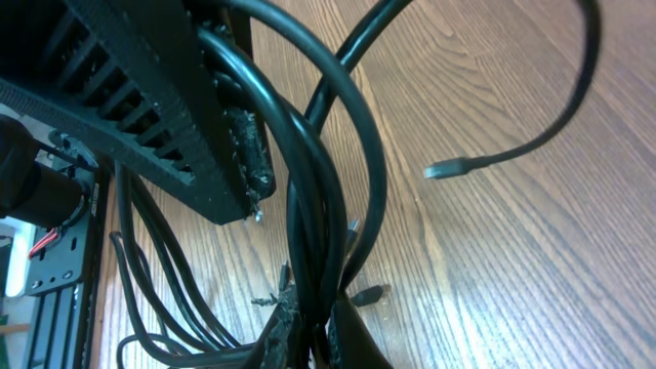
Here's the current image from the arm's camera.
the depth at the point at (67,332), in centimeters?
Estimated at 33.5 cm.
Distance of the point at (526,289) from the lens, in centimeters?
Looks like 27.8 cm.
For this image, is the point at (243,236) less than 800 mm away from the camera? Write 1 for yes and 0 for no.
1
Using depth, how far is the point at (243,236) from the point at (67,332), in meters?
Just about 0.200 m.
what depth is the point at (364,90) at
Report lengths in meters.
Looks like 0.415 m.
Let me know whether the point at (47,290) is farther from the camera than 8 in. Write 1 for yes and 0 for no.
1
